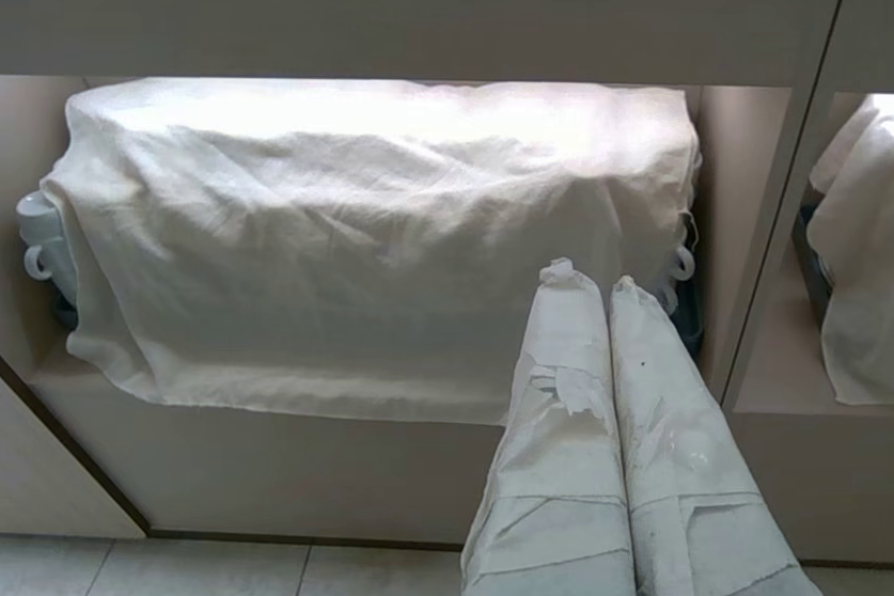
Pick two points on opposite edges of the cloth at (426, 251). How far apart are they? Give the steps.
Physical size: about 67.3 cm
Edge pixels: (69, 246), (671, 256)
Size in the image = sqrt((671 - 69)^2 + (256 - 246)^2) = 602 px
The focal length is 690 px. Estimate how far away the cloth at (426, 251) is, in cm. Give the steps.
Depth = focal length * physical size / size in the image = 690 * 67.3 / 602 = 77.1 cm
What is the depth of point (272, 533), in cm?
108.1
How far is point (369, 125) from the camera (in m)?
0.79
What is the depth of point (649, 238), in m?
0.74
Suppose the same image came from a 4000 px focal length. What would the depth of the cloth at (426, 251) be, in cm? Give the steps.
Depth = focal length * physical size / size in the image = 4000 * 67.3 / 602 = 447.2 cm
